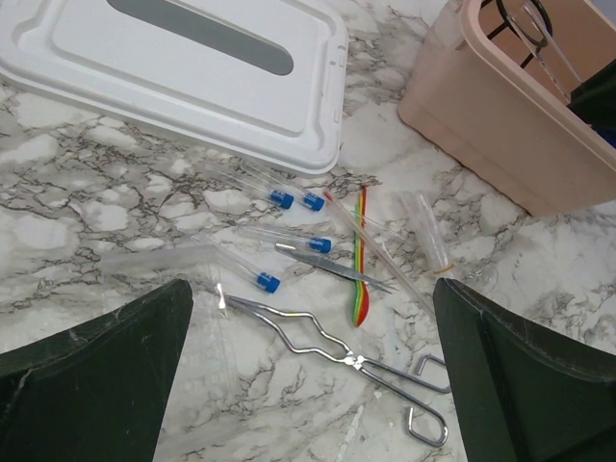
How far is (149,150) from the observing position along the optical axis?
349mm

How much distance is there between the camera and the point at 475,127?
1.369ft

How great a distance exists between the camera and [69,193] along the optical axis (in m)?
0.315

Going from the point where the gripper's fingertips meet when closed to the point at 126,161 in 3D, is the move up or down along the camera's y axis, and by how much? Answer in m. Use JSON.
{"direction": "up", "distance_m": 0.076}

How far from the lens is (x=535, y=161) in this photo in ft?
1.375

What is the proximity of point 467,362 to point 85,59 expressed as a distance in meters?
0.358

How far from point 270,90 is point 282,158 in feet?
0.224

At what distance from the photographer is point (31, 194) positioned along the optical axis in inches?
12.00

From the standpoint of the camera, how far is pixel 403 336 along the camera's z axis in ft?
1.285

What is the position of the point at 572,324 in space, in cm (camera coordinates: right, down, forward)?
(33.0, 11.7, 49.5)

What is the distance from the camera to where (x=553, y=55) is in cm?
50.5

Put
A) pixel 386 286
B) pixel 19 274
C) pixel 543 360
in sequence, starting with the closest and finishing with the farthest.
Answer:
pixel 543 360 < pixel 19 274 < pixel 386 286

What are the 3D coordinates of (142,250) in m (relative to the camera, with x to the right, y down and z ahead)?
(-0.124, 0.015, 0.323)

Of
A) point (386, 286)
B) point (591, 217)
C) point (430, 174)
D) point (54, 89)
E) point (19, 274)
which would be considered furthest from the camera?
point (591, 217)

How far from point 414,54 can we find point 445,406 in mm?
420

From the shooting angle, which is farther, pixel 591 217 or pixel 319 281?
pixel 591 217

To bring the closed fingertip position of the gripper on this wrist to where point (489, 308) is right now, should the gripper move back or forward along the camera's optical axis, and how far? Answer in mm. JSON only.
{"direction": "back", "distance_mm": 40}

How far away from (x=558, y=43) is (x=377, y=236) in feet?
1.135

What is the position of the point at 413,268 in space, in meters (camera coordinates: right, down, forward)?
(0.109, 0.038, 0.421)

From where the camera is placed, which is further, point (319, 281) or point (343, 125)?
point (343, 125)

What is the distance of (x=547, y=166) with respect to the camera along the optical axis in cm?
41.7

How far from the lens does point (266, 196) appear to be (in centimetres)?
37.8

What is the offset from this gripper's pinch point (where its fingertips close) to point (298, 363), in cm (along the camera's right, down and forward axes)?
(-1.0, 8.8, 19.4)

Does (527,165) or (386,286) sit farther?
(527,165)

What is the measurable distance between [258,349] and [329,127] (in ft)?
0.726

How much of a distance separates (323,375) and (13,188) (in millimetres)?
269

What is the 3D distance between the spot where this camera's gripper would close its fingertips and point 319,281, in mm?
226
